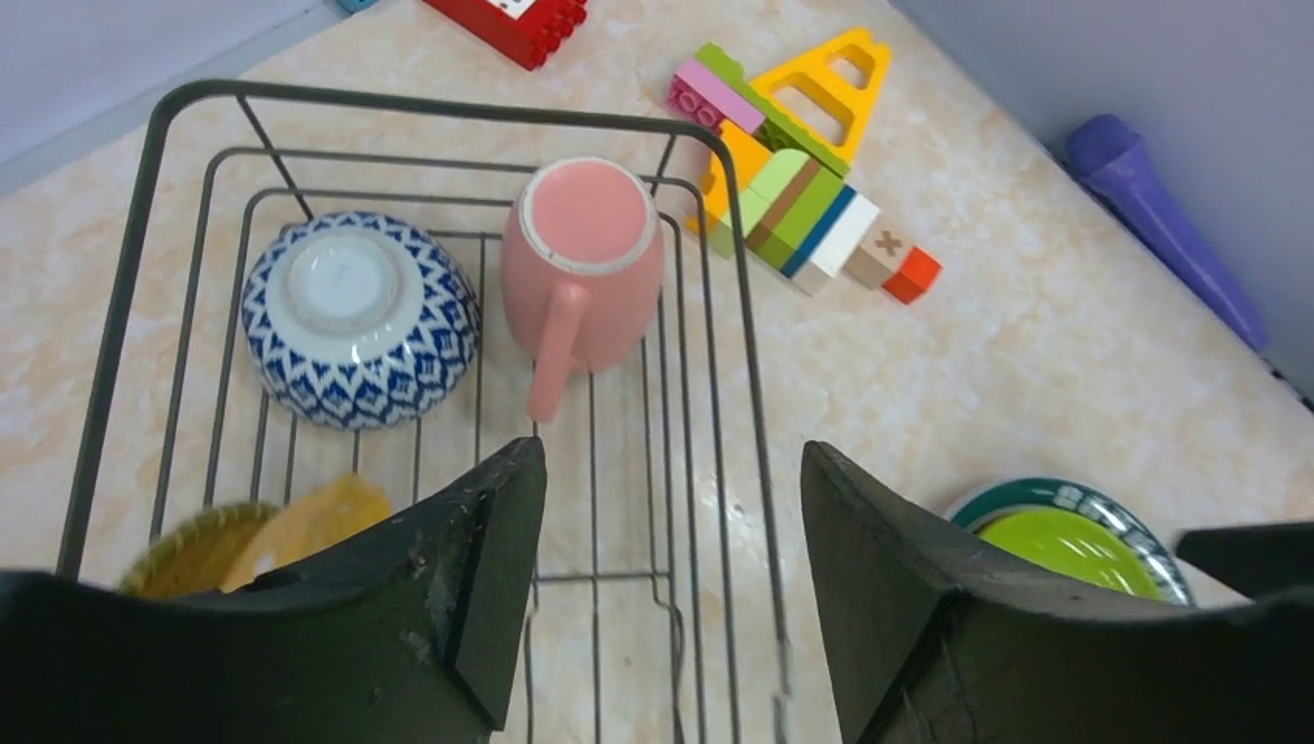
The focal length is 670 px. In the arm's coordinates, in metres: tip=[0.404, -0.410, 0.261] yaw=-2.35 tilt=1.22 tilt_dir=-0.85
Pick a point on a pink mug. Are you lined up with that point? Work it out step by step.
Pink mug: at (581, 239)
Where the gripper would land if it went straight down: (587, 548)
Error right in the image ≈ -0.017 m
Error up in the image ≈ 0.114 m
Image right, in the arm's axes = (cos(yaw), sin(yaw)) = (cos(-2.35), sin(-2.35)) = (-0.703, -0.711)
Image up, in the arm's axes = (-sin(yaw), cos(yaw)) = (0.711, -0.703)
Move = error right × image right + error up × image up = -0.017 × (-0.703, -0.711) + 0.114 × (0.711, -0.703) = (0.093, -0.068) m
Goal = tip + move = (0.404, -0.410) + (0.093, -0.068) = (0.497, -0.478) m
Length of the move = √(0.093² + (-0.068)²) = 0.115 m
Lined up (within 0.02 m)? 0.115 ≥ 0.02, so no
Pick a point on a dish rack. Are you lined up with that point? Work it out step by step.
Dish rack: at (682, 484)
Where the gripper would land if it went straight down: (587, 548)
Error right in the image ≈ 0.054 m
Error up in the image ≈ 0.038 m
Image right, in the arm's axes = (cos(yaw), sin(yaw)) = (cos(-2.35), sin(-2.35)) = (-0.703, -0.711)
Image up, in the arm's axes = (-sin(yaw), cos(yaw)) = (0.711, -0.703)
Move = error right × image right + error up × image up = 0.054 × (-0.703, -0.711) + 0.038 × (0.711, -0.703) = (-0.011, -0.065) m
Goal = tip + move = (0.404, -0.410) + (-0.011, -0.065) = (0.393, -0.475) m
Length of the move = √((-0.011)² + (-0.065)²) = 0.066 m
Lined up (within 0.02 m)? 0.066 ≥ 0.02, so no
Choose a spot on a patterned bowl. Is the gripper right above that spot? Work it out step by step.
Patterned bowl: at (358, 295)
Where the gripper would land if it went straight down: (587, 548)
Error right in the image ≈ -0.115 m
Error up in the image ≈ 0.104 m
Image right, in the arm's axes = (cos(yaw), sin(yaw)) = (cos(-2.35), sin(-2.35)) = (-0.703, -0.711)
Image up, in the arm's axes = (-sin(yaw), cos(yaw)) = (0.711, -0.703)
Move = error right × image right + error up × image up = -0.115 × (-0.703, -0.711) + 0.104 × (0.711, -0.703) = (0.155, 0.009) m
Goal = tip + move = (0.404, -0.410) + (0.155, 0.009) = (0.559, -0.401) m
Length of the move = √(0.155² + 0.009²) = 0.155 m
Lined up (within 0.02 m)? 0.155 ≥ 0.02, so no
